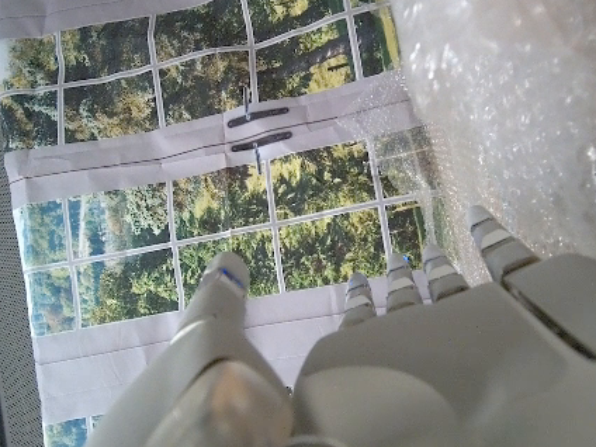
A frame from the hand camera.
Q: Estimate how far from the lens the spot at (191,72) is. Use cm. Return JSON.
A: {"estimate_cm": 65.1}
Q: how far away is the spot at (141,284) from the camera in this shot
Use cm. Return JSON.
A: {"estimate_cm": 63.5}
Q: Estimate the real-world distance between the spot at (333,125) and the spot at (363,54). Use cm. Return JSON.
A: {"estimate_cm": 13.2}
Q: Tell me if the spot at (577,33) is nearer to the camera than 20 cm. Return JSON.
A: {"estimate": true}
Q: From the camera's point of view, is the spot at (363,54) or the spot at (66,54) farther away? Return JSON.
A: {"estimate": "spot at (66,54)"}
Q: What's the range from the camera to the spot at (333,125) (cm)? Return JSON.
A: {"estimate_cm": 56.7}
